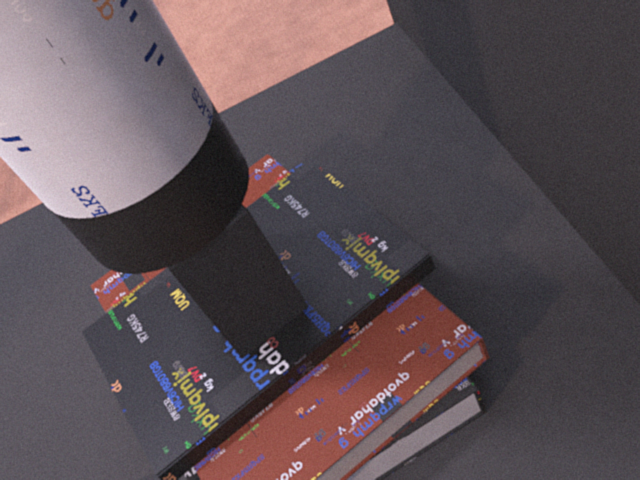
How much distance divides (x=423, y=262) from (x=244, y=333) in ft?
0.333

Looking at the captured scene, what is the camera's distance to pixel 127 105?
0.890ft

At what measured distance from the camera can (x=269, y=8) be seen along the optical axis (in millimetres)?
2287

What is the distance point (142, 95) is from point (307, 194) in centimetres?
18.3

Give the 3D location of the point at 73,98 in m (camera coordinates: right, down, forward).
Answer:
(-0.089, -0.051, 0.259)

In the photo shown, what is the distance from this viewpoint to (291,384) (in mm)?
373

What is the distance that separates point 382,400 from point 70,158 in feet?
0.602

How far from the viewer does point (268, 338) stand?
383 mm

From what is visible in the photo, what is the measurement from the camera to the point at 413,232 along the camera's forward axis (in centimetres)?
47.3

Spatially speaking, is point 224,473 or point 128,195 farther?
point 224,473

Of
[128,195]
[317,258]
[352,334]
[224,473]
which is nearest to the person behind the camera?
[128,195]

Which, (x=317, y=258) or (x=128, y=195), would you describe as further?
(x=317, y=258)

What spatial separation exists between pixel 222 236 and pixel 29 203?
6.202ft

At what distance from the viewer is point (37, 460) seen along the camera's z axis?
0.460 metres

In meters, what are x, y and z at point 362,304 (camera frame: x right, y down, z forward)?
(0.022, 0.034, 0.375)

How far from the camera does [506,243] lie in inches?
17.37

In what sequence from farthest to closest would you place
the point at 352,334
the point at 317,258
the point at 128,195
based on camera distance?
the point at 317,258 > the point at 352,334 > the point at 128,195

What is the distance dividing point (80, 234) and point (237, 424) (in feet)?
0.412

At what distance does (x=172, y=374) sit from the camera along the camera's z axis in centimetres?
39.0

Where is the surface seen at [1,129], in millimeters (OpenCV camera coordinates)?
(-118, -41, 266)

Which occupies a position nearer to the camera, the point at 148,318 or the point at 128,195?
the point at 128,195

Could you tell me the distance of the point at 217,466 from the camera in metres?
0.359

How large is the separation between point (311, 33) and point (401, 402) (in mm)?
1887
